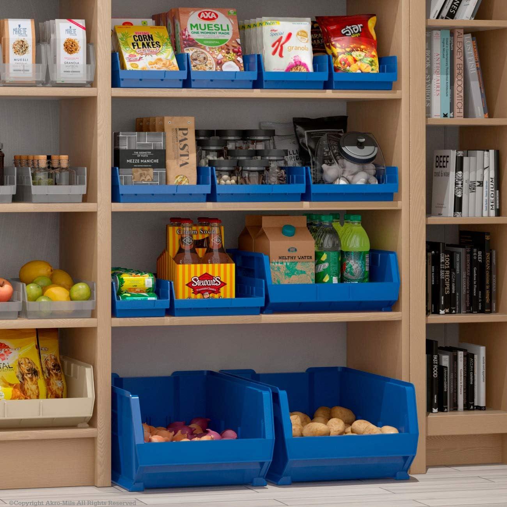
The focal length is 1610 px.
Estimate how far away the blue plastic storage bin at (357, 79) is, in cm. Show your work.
Edges: (328, 72), (397, 72)
True span: about 26.0 cm
Apparent span = 397 - 328 = 69 px
Distance = focal length * true span / apparent span = 1610 * 26.0 / 69 = 606.7 cm
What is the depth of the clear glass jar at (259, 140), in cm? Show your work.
Edges: (244, 139), (274, 139)
True span: about 11.5 cm
Apparent span = 274 - 244 = 30 px
Distance = focal length * true span / apparent span = 1610 * 11.5 / 30 = 617.2 cm
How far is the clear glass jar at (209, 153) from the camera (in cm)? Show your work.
Edges: (196, 152), (225, 152)
True span: about 10.9 cm
Apparent span = 225 - 196 = 29 px
Distance = focal length * true span / apparent span = 1610 * 10.9 / 29 = 605.1 cm
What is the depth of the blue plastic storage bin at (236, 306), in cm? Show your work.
Edges: (170, 297), (265, 295)
True span: about 34.7 cm
Apparent span = sqrt((265 - 170)^2 + (297 - 295)^2) = 95 px
Distance = focal length * true span / apparent span = 1610 * 34.7 / 95 = 588.1 cm
